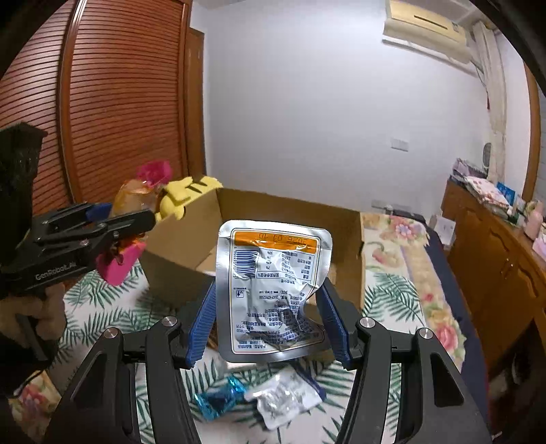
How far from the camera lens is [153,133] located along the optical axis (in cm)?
86.9

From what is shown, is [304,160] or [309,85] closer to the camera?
[309,85]

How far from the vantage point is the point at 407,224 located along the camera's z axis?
1.07 metres

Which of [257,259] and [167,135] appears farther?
[167,135]

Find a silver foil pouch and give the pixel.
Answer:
(273,290)

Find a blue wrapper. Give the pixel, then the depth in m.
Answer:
[218, 400], 0.176 m

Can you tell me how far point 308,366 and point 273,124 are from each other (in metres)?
1.98

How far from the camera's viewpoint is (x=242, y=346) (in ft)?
0.33

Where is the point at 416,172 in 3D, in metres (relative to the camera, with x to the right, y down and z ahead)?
(1.416, -0.508, 1.580)

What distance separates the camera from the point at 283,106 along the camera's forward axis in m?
1.72

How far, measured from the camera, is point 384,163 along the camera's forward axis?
1669 millimetres

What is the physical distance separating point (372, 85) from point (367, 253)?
150.2cm

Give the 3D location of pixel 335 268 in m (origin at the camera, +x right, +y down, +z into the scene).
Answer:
(0.138, 0.086, 0.404)

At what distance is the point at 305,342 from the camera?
0.10 m

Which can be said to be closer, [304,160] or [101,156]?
[101,156]

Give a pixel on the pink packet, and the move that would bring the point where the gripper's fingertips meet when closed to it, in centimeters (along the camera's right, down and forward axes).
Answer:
(119,259), offset (-11.4, -1.1, 0.2)

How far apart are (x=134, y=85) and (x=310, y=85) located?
1.47 m

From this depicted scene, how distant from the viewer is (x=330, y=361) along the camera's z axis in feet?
0.74

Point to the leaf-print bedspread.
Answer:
(392, 297)

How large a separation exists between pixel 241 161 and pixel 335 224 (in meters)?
1.92

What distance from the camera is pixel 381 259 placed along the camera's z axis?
0.85 metres

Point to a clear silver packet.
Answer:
[283,400]
